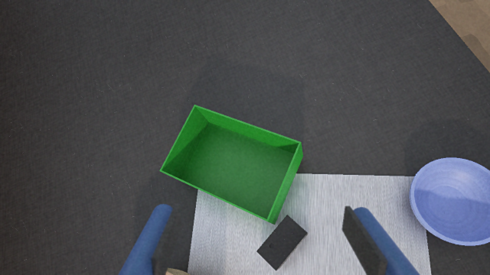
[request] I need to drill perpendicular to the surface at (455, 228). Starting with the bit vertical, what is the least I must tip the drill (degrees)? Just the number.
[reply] 32
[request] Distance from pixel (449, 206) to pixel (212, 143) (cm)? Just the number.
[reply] 36.2
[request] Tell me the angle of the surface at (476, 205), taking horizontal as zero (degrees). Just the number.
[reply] 31
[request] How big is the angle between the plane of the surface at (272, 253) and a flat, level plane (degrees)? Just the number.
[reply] 0
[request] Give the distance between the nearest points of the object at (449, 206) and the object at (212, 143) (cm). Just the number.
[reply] 15.0
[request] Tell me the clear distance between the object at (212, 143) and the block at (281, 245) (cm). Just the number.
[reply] 0.9
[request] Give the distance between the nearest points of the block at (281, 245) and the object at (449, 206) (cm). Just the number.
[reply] 13.8
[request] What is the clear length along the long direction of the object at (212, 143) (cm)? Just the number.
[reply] 17.4
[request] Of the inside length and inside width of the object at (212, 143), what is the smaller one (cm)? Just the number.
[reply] 11.2
